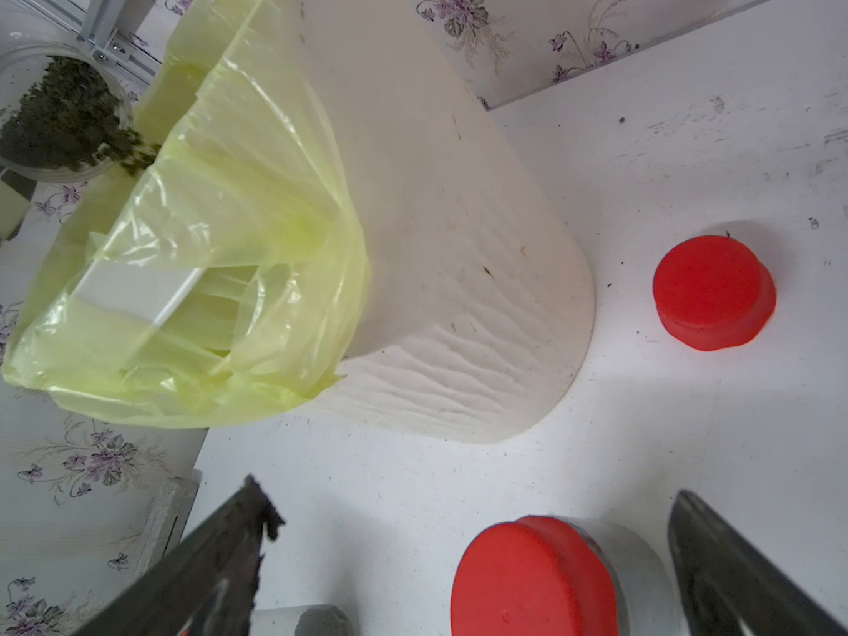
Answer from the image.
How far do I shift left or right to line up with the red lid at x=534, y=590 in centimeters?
right: 2.9 cm
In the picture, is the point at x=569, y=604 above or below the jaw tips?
below
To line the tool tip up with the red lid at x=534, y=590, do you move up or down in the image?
down
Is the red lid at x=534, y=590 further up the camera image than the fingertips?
no
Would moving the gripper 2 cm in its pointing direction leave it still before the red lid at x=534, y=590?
yes
